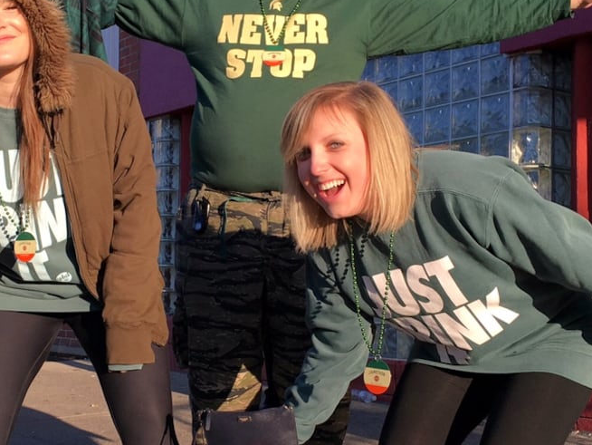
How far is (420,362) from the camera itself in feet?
8.93

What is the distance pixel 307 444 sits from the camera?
10.9 feet

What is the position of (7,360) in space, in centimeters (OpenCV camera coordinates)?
(-81, 39, 278)

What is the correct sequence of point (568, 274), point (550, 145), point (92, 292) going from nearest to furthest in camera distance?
1. point (568, 274)
2. point (92, 292)
3. point (550, 145)

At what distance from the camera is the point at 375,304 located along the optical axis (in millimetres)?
2750

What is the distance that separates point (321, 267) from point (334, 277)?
0.17 feet

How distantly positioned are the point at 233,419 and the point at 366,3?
1591 millimetres

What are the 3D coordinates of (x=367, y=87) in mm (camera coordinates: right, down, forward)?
(181, -346, 2607)

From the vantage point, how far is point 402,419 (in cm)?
261

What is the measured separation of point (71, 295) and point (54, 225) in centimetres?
22

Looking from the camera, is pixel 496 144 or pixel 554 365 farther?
pixel 496 144

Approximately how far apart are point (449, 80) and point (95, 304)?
14.8 feet

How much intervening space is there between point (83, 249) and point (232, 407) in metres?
0.90

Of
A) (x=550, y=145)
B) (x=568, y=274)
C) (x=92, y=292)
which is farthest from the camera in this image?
(x=550, y=145)

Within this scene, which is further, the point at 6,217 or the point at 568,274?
the point at 6,217

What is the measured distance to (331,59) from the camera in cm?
334

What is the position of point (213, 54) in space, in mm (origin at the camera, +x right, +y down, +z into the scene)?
(-279, -561, 3374)

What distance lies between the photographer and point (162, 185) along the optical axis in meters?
9.70

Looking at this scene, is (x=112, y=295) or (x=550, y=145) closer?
(x=112, y=295)

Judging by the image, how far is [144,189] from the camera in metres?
2.84

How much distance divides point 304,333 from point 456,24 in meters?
1.13

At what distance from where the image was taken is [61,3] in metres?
3.27

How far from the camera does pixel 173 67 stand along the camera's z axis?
9.41 metres
